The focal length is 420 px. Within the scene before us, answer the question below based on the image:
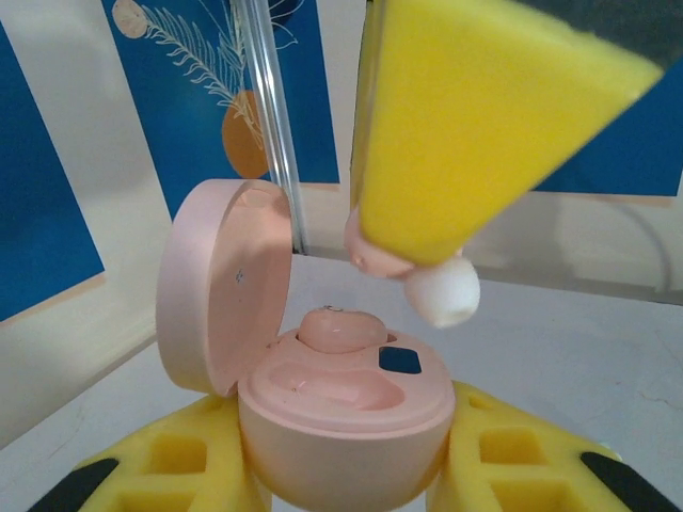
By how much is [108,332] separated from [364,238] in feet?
2.080

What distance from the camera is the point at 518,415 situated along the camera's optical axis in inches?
2.86

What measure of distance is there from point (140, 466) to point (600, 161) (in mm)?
674

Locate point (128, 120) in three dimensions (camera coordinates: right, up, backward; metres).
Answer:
(-0.302, 0.189, -0.588)

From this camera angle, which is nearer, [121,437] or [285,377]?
[285,377]

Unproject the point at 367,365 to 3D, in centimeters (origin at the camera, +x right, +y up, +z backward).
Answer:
(0.5, -2.1, -7.7)

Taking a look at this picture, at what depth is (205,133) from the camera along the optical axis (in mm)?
706

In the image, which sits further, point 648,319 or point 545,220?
point 545,220

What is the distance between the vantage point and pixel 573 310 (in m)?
0.566

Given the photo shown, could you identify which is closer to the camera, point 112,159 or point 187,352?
point 187,352

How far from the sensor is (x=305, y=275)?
0.767m

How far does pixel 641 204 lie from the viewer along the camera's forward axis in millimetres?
582

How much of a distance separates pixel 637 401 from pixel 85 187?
68.9 cm

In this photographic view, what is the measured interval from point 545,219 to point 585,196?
6.4 cm

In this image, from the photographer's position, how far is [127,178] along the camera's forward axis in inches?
23.41

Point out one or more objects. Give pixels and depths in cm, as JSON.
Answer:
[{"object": "pink charging case", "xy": [342, 428], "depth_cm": 6.0}]

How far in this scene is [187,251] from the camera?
0.060 m

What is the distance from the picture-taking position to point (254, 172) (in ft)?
2.684
